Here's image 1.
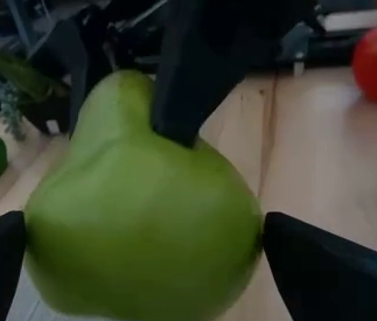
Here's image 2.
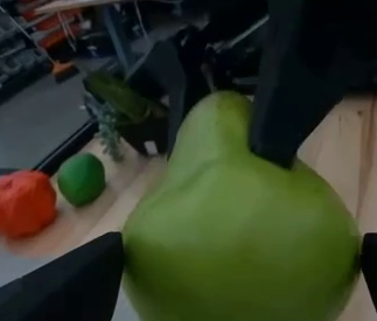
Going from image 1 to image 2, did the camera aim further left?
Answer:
yes
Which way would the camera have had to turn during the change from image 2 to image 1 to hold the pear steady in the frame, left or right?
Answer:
left
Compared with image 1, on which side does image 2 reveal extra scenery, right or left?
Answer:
left
